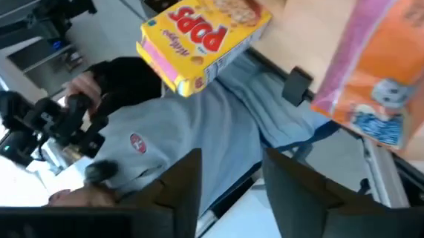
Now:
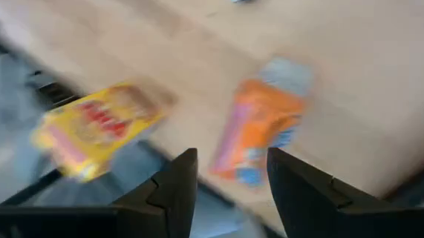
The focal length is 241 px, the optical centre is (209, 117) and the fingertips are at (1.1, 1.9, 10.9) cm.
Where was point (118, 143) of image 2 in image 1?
[211, 58]
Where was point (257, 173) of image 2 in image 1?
[394, 127]
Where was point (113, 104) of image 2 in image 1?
[205, 10]
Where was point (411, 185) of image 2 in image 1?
out of view
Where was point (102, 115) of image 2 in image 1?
[192, 25]
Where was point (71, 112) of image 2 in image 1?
[163, 22]
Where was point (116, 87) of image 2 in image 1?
out of view
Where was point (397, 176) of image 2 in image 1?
out of view
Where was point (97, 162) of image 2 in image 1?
[190, 78]
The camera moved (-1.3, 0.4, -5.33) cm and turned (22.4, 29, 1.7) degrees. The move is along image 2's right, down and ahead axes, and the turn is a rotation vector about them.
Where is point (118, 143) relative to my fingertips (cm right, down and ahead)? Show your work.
Match in image 1: (211, 58)
Lens distortion: small
With the camera's turn undone = (211, 58) rotated by (-22.4, -29, -1.7) degrees = (77, 156)
Parallax in x = 77 - 118 = -41 px
Pixels from centre = 77 - 209 = -132 px
Depth = (focal length * move right - pixels from centre * move ahead) / parallax = (241 * (-1.3) - (-132) * (-5.33)) / (-41) = (-313.3 - 703.56) / (-41) = -1016.86 / (-41) = 24.8 cm
Right of the camera = (x - centre x) * depth / focal length = (118 - 209) * 24.8 / 241 = -9.4 cm
Down from the camera = (y - centre y) * depth / focal length = (143 - 117) * 24.8 / 241 = 2.7 cm
From the fingertips = (right, down, depth) - fingertips = (-9.4, 2.7, 24.8) - (1.1, 1.9, 10.9) = (-10.5, 0.8, 13.9) cm
Would the fingertips close on that exact spot? no
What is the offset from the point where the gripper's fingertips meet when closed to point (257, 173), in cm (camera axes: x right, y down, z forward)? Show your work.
Match in image 1: (394, 127)
Lens distortion: small
With the camera's turn undone = (394, 127) rotated by (-22.4, -29, -1.7) degrees = (253, 214)
Parallax in y = 214 - 173 = 41 px
Pixels from centre = 214 - 117 = 97 px
Depth = (focal length * move down - pixels from centre * move ahead) / parallax = (241 * 0.4 - 97 * (-5.33)) / 41 = (96.4 - (-517.01)) / 41 = 613.41 / 41 = 15.0 cm
Right of the camera = (x - centre x) * depth / focal length = (257 - 209) * 15.0 / 241 = 3.0 cm
Down from the camera = (y - centre y) * depth / focal length = (173 - 117) * 15.0 / 241 = 3.5 cm
From the fingertips = (right, down, depth) - fingertips = (3.0, 3.5, 15.0) - (1.1, 1.9, 10.9) = (1.9, 1.6, 4.1) cm
Would the fingertips close on that exact spot? no
